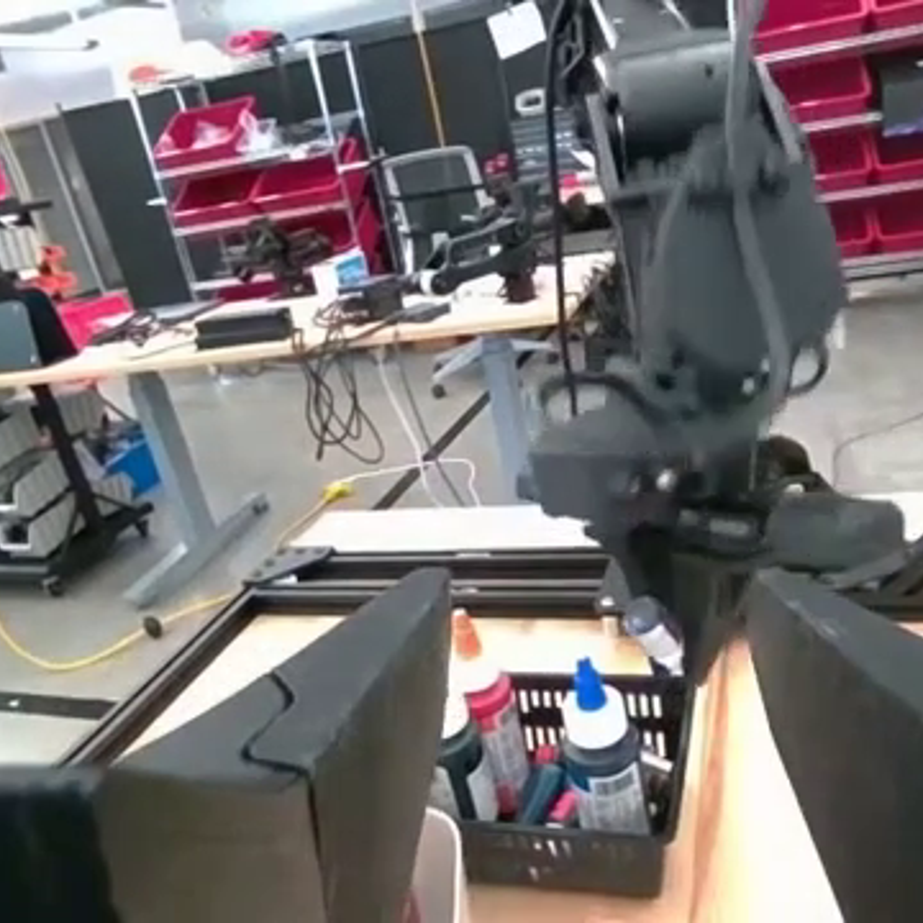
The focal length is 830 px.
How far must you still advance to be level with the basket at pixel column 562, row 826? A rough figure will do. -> 22cm
